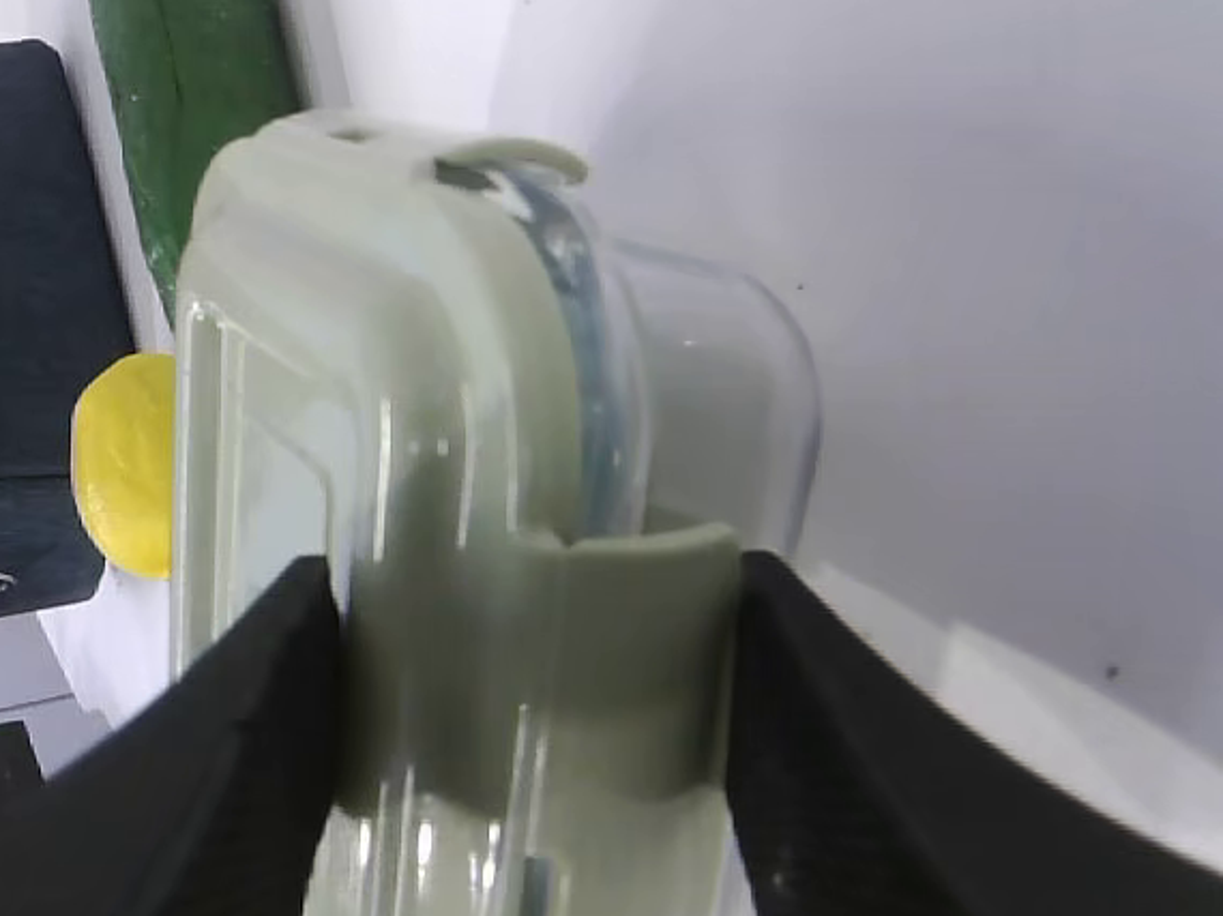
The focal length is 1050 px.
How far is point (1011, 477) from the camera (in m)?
0.118
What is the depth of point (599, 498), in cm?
9.7
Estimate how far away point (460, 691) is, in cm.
9.6
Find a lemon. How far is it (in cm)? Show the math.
Position in the image: (123, 412)
Endpoints: (120, 566), (124, 356)
Size in the image = sqrt((124 - 120)^2 + (566 - 356)^2) = 210 px
Real size: about 6.2 cm
Distance = focal length * real size / size in the image = 1050 * 6.2 / 210 = 31.0 cm
